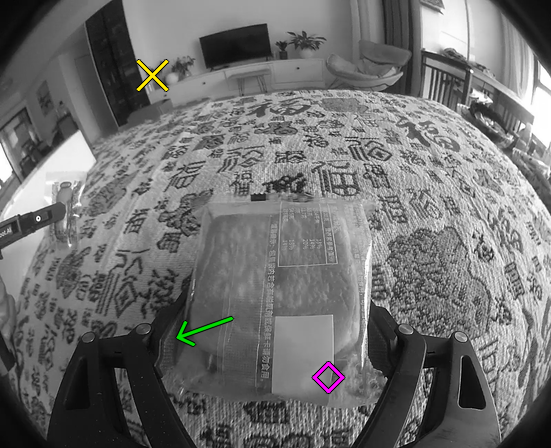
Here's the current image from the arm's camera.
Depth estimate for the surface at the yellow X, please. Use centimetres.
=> approx. 203.1 cm
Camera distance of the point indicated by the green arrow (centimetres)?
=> approx. 7.7 cm
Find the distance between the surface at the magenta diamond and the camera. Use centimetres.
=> approx. 6.1 cm
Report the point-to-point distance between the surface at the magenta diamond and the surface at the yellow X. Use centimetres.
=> approx. 339.1 cm
